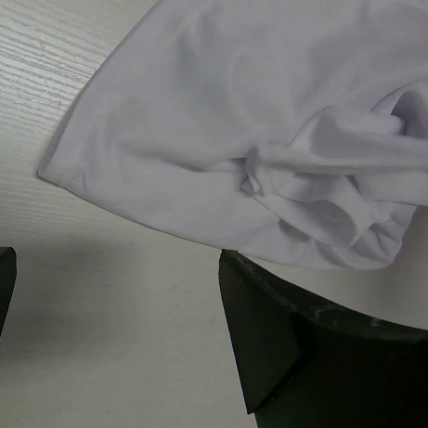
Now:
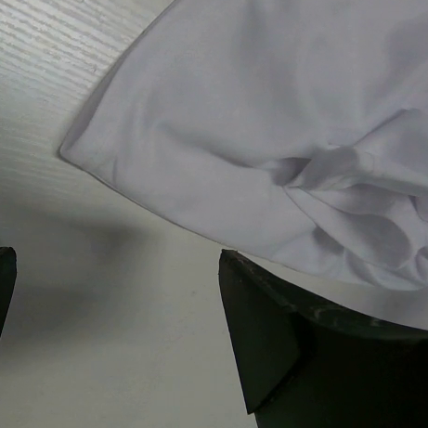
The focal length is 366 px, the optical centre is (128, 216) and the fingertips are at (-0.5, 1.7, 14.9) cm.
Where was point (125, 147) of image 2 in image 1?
[91, 163]
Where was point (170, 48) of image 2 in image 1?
[119, 81]
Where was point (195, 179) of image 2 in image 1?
[157, 185]
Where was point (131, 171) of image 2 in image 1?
[99, 183]
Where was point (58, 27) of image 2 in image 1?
[26, 76]
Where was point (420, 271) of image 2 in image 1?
[382, 248]
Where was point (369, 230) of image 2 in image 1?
[323, 215]
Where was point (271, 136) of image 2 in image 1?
[214, 143]
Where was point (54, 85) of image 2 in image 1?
[28, 121]
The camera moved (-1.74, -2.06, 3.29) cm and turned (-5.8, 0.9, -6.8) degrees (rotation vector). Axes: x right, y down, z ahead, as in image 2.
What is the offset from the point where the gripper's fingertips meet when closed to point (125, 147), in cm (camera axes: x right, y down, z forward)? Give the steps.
Match in image 1: (91, 163)
Lens distortion: small
With the camera's turn undone = (91, 163) rotated by (5.8, -0.9, 6.8) degrees = (93, 120)
Disparity in x = 93 - 125 = -32 px
Pixels from centre = 93 - 128 = -35 px
Depth = (focal length · move right - pixels from centre · move ahead) / disparity = (366 · (-1.74) - (-35) · 3.29) / (-32) = (-636.84 - (-115.15)) / (-32) = -521.69 / (-32) = 16.3 cm
Right of the camera = (x - centre x) · depth / focal length = (125 - 128) · 16.3 / 366 = -0.1 cm
Down from the camera = (y - centre y) · depth / focal length = (147 - 216) · 16.3 / 366 = -3.1 cm
Offset = (right, down, depth) - fingertips = (-0.1, -3.1, 16.3) - (-0.5, 1.7, 14.9) = (0.4, -4.8, 1.4) cm
Between the fingers? no
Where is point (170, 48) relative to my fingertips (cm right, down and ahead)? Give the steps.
Match in image 1: (119, 81)
Lens distortion: small
With the camera's turn undone = (119, 81) rotated by (5.8, -0.9, 6.8) degrees = (132, 37)
Disparity in x = 132 - 170 = -38 px
Pixels from centre = 132 - 128 = 4 px
Depth = (focal length · move right - pixels from centre · move ahead) / disparity = (366 · (-1.74) - 4 · 3.29) / (-38) = (-636.84 - 13.16) / (-38) = -650 / (-38) = 17.1 cm
Right of the camera = (x - centre x) · depth / focal length = (170 - 128) · 17.1 / 366 = 2.0 cm
Down from the camera = (y - centre y) · depth / focal length = (48 - 216) · 17.1 / 366 = -7.8 cm
Offset = (right, down, depth) - fingertips = (2.0, -7.8, 17.1) - (-0.5, 1.7, 14.9) = (2.5, -9.5, 2.2) cm
Between the fingers? no
